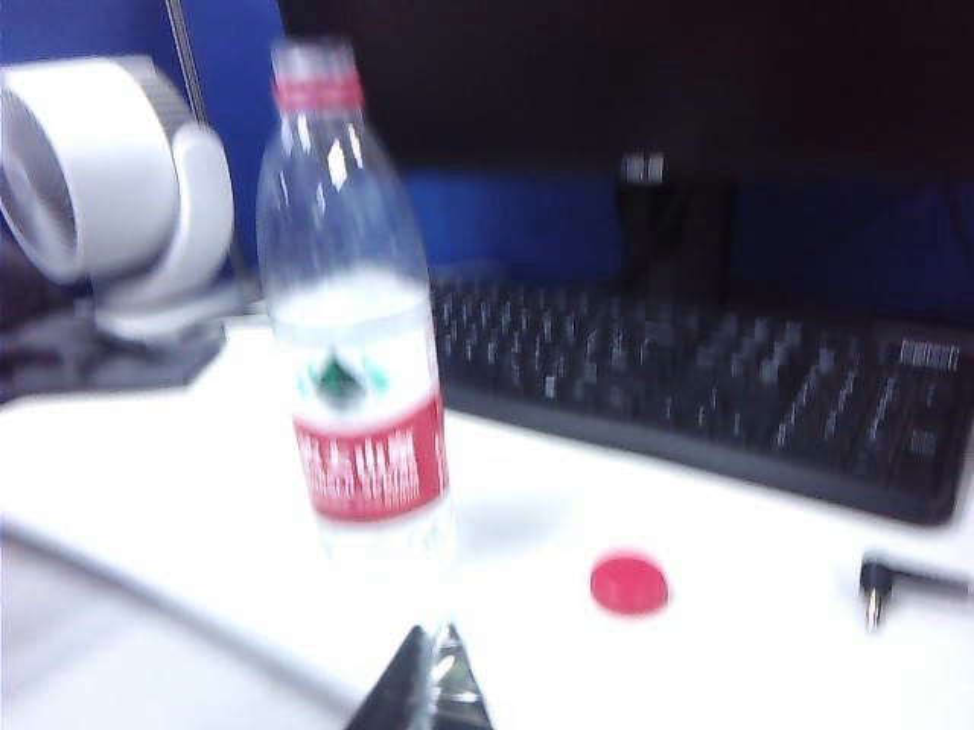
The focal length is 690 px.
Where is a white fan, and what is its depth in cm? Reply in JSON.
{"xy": [116, 196], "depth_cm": 61.6}
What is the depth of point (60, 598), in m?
0.333
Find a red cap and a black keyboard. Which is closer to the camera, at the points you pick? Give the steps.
Red cap: at (627, 578), depth: about 28.2 cm
Black keyboard: at (843, 411), depth: about 35.9 cm
Depths: 28.2 < 35.9
Closer: red cap
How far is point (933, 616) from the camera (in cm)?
26.5
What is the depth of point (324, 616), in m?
0.294
